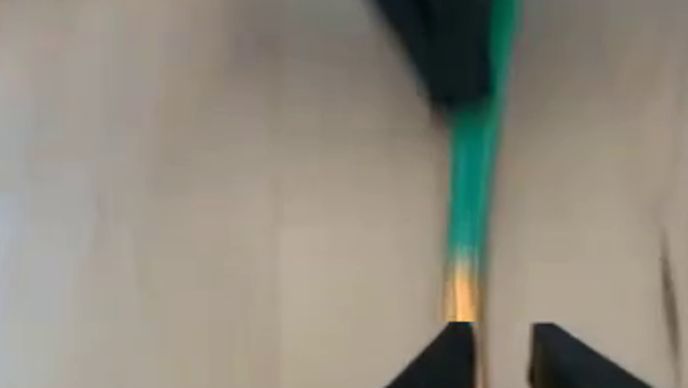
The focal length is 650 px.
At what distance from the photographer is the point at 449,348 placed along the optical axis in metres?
0.090

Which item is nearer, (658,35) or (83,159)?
(658,35)

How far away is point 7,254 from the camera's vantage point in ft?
0.780

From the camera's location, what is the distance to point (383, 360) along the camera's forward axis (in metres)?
0.165

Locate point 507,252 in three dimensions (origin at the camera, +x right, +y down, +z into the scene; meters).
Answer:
(0.042, 0.015, 0.162)

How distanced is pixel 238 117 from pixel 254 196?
3.1 cm

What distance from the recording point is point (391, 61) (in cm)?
20.4

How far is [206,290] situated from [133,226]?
0.040m

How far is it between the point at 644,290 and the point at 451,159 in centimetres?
6.2

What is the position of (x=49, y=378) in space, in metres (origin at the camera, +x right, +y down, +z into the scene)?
(-0.089, 0.057, 0.206)

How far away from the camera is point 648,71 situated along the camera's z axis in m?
0.166

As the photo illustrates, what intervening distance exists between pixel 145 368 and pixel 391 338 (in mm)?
75

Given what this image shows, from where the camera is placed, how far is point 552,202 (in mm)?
162

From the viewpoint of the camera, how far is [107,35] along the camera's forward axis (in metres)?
0.267

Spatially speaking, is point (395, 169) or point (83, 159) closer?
point (395, 169)

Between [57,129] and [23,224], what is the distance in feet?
0.123

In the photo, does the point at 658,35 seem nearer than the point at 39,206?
Yes

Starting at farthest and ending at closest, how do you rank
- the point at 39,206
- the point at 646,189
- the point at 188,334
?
the point at 39,206 → the point at 188,334 → the point at 646,189

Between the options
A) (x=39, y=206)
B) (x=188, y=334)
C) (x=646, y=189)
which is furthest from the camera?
(x=39, y=206)

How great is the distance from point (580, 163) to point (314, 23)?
0.105 metres

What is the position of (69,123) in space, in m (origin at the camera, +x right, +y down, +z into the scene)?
(-0.099, -0.025, 0.253)

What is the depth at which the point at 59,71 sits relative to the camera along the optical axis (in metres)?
0.270

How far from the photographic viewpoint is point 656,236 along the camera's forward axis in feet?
0.485
